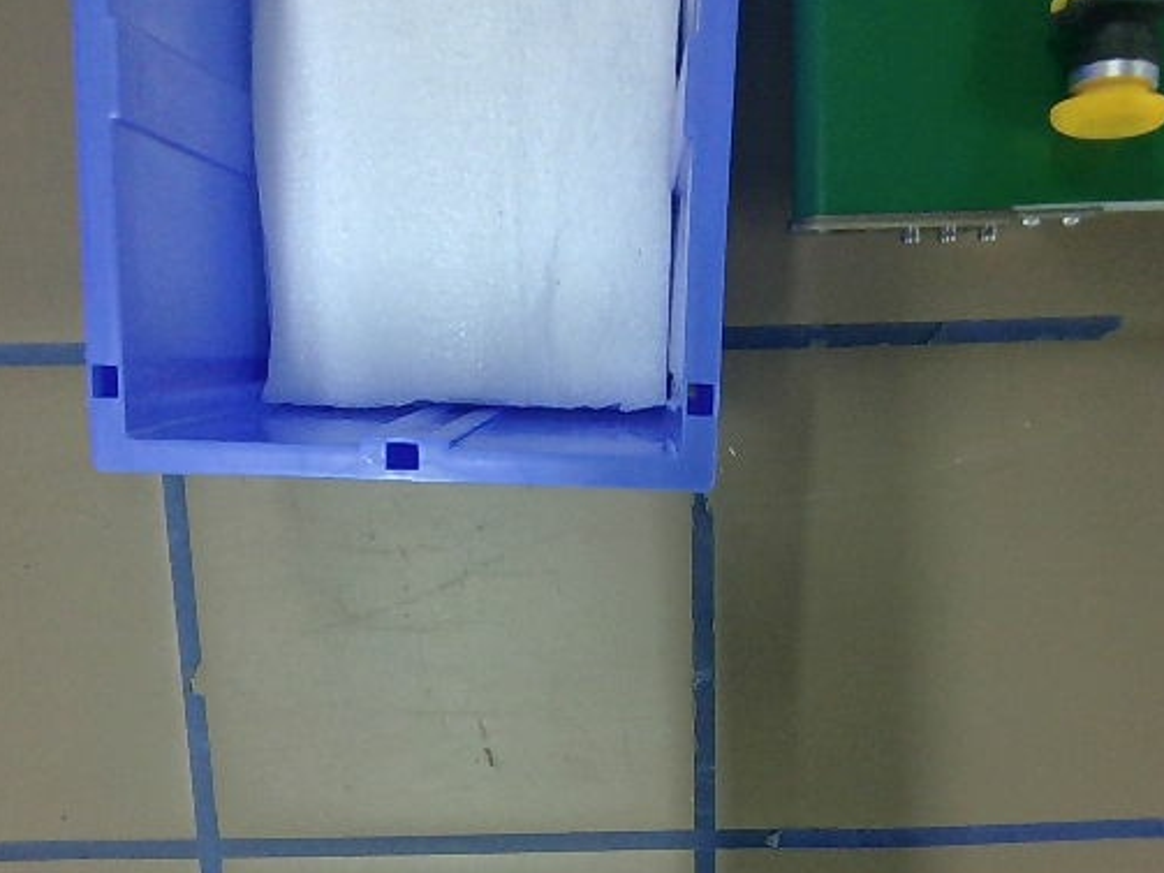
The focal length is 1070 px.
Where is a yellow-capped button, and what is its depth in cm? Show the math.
Pixel: (1111, 105)
Opposite edges: (1108, 80), (1114, 138)
Apparent span = √((1114 - 1108)² + (138 - 80)²) = 58 px
Actual span ≈ 2.1 cm
Distance from the camera = focal length × actual span / apparent span = 1070 × 2.1 / 58 = 38.7 cm
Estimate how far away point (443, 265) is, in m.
0.434
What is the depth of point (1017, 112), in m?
0.387
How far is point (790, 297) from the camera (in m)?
0.470
